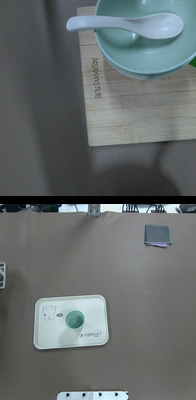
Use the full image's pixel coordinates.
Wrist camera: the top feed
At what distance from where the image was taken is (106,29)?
0.243 m

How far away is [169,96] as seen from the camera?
316mm

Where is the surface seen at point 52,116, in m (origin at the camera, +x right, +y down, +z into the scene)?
(-0.083, 0.035, 0.353)

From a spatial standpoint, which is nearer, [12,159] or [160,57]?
[160,57]

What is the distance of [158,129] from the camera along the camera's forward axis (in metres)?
0.323

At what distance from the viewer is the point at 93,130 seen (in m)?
0.333

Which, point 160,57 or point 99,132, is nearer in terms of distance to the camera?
point 160,57

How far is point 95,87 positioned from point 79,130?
87mm

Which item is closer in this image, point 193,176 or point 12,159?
point 193,176

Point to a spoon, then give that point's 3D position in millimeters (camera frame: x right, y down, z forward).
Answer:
(153,36), at (72, -79, 241)

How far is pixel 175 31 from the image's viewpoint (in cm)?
23.8

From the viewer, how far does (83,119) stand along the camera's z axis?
0.348 metres

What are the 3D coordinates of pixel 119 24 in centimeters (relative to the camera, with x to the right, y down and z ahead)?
(2.6, -8.8, 22.5)

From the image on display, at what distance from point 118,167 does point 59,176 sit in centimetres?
11.2

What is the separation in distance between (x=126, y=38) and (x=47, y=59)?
153mm

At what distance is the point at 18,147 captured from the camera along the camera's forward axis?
36.3cm

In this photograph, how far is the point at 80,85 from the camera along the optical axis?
343mm

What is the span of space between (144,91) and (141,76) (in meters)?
0.102
